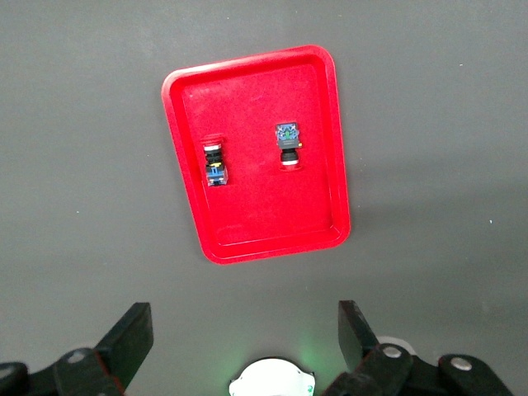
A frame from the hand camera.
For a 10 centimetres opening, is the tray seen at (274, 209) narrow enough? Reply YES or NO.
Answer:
NO
